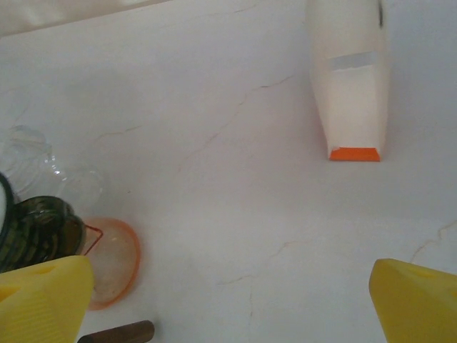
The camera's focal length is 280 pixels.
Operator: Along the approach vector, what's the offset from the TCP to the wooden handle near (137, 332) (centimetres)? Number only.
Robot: 9.3
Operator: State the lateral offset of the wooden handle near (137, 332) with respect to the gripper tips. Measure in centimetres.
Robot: 8.5 to the left
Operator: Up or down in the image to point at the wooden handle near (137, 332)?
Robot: down
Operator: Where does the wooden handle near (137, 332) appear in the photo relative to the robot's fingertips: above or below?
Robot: below
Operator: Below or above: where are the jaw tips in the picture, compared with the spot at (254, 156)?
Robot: below
